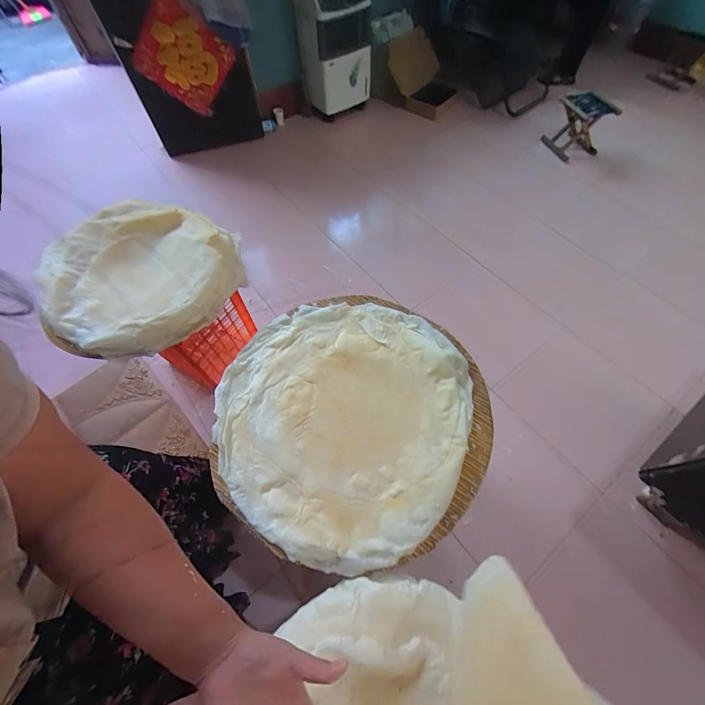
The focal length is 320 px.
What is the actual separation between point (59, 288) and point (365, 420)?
835 mm

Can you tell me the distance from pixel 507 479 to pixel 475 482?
54.8cm

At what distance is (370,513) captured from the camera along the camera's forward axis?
0.657 m

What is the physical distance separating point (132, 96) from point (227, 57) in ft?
2.361

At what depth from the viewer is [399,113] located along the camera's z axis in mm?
2022

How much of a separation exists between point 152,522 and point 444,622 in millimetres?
500

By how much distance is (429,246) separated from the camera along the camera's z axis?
1.762 metres

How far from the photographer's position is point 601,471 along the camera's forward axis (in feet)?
3.996

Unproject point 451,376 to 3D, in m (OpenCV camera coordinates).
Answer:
(0.241, 0.058, 0.785)

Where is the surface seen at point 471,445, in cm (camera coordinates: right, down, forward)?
(26.7, 20.8, 72.3)

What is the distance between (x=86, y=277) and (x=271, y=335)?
1.669 ft

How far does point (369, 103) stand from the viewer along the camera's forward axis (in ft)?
7.048

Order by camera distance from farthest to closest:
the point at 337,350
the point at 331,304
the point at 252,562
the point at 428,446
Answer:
the point at 252,562 > the point at 331,304 > the point at 337,350 > the point at 428,446

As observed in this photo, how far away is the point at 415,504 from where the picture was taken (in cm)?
65.5

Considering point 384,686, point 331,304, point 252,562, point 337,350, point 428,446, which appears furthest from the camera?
point 252,562

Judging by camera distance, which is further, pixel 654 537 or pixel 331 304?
pixel 654 537

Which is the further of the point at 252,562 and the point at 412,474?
the point at 252,562

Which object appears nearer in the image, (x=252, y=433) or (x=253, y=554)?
(x=252, y=433)

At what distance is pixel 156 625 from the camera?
1.007 feet

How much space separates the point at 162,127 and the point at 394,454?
92.44 inches

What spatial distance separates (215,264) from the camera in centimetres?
84.8

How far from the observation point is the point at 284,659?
0.331 metres

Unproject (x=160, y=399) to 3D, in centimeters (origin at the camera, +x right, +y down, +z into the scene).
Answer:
(-77.5, 19.1, 130.2)
